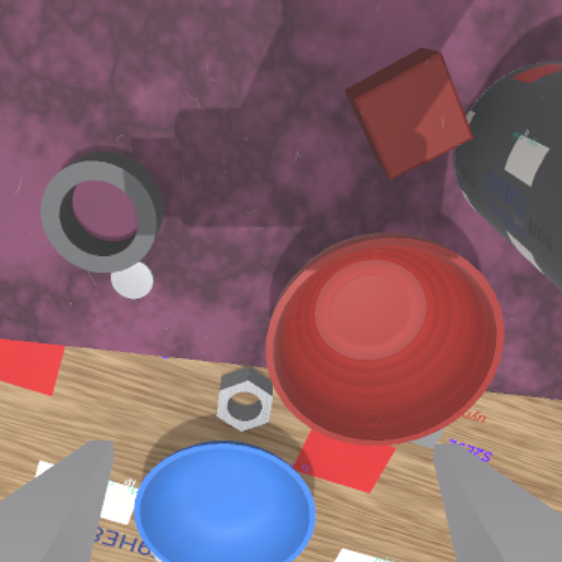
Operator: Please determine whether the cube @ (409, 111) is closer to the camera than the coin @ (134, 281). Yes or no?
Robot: Yes
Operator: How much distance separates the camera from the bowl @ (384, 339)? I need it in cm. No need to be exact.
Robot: 29
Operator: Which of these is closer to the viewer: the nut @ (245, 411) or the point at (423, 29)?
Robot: point at (423, 29)
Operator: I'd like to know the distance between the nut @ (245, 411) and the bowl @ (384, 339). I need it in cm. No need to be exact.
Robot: 8
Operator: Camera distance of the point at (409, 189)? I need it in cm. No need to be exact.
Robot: 27
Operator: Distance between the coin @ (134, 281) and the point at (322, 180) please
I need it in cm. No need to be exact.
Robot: 10
